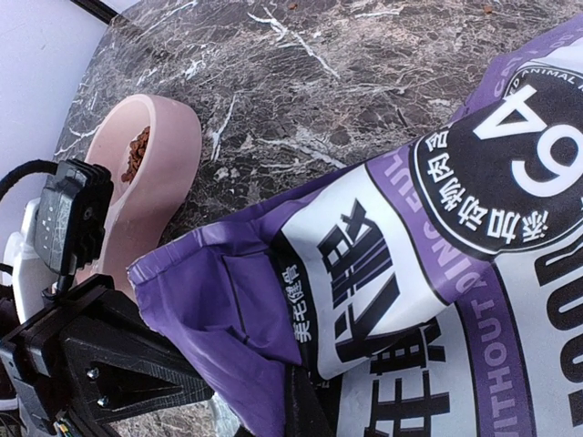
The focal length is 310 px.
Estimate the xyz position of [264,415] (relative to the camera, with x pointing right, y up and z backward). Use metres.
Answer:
(-0.004, -0.045, -0.062)

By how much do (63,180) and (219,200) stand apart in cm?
16.1

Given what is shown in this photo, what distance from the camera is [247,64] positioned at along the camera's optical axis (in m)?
0.292

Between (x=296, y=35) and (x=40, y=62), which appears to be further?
(x=40, y=62)

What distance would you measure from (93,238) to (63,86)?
0.637 m

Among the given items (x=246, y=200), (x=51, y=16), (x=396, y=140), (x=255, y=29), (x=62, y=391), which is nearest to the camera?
(x=62, y=391)

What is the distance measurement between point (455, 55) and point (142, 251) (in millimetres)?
328

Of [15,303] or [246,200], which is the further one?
[246,200]

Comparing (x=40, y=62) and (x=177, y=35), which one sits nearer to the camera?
(x=177, y=35)

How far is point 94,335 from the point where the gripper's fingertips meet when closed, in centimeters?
10.1

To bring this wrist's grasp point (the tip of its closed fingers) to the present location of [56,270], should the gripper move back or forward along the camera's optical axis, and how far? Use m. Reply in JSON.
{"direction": "forward", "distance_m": 0.028}

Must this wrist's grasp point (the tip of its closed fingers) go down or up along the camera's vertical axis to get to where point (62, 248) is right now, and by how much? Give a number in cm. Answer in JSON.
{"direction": "up", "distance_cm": 3.9}

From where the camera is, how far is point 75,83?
1.834ft

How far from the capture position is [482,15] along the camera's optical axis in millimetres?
187

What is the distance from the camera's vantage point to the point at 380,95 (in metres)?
0.219

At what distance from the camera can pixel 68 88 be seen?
1.800ft

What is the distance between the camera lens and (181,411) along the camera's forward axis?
24.8 centimetres

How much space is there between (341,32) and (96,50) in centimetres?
58.7

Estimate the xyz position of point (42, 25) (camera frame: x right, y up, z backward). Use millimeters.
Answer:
(-531, 427, -450)

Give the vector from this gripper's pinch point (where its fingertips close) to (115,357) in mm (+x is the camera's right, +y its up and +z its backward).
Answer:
(-82, -15, -33)

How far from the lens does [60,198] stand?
0.112 meters

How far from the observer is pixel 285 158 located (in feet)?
0.812

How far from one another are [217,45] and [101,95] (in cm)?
27.1

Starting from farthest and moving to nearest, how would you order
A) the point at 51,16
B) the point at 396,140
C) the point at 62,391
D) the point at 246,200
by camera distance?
the point at 51,16 → the point at 246,200 → the point at 396,140 → the point at 62,391

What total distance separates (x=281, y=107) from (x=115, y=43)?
18.62 inches

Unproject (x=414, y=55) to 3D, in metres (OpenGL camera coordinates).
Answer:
(0.105, 0.130, -0.211)

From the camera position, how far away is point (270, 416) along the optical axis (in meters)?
0.063
